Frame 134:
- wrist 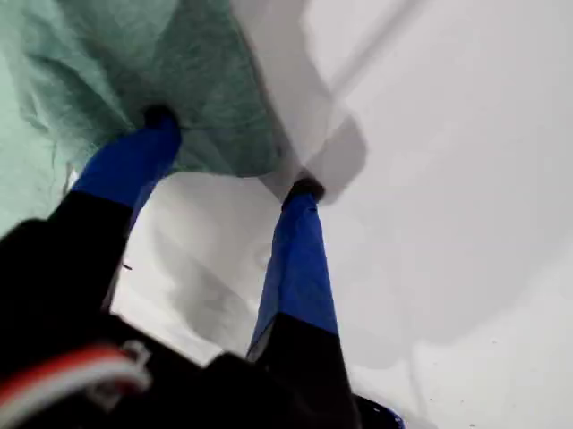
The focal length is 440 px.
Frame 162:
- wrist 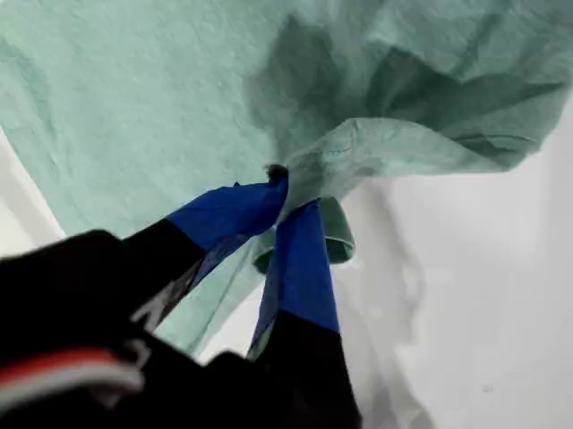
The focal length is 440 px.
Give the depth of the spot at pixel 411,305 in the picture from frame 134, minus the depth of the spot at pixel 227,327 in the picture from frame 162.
-0.119m.
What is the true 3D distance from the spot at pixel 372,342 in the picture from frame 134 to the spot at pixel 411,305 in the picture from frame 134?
0.045m.
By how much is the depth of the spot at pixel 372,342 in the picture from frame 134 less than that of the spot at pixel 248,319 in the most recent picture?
0.076m.
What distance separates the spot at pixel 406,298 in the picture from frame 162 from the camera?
0.279m.
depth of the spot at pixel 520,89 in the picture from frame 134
0.141m.
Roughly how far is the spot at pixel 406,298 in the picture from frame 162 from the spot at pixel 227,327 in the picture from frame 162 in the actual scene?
0.141m.
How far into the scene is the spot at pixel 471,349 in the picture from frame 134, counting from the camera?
0.231m.
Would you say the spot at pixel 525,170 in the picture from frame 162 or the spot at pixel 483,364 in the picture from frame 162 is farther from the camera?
The spot at pixel 483,364 in the picture from frame 162.
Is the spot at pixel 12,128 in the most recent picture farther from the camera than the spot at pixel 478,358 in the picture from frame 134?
Yes.
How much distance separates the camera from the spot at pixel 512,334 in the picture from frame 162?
0.266m.
